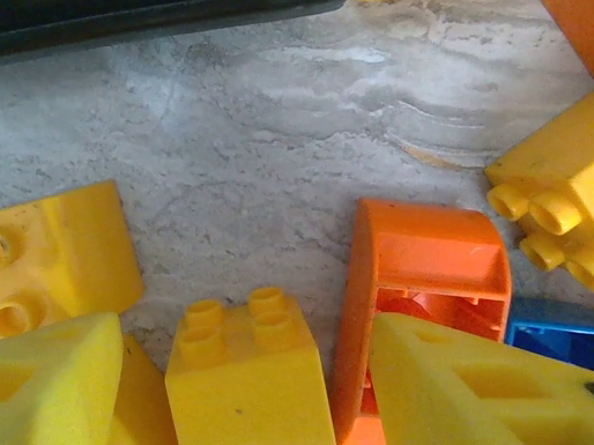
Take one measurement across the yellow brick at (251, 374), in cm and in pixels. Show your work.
Real span: about 3.1 cm
Edge pixels: (166, 389), (321, 362)
Span in the image = sqrt((321 - 166)^2 + (389 - 362)^2) = 157 px
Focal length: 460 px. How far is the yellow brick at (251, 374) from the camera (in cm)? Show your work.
Depth = focal length * real span / span in the image = 460 * 3.1 / 157 = 9.1 cm
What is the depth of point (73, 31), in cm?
8.5
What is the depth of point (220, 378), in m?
0.089
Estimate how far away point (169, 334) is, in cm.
12.2
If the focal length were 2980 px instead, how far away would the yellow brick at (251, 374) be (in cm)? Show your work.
Depth = focal length * real span / span in the image = 2980 * 3.1 / 157 = 58.8 cm
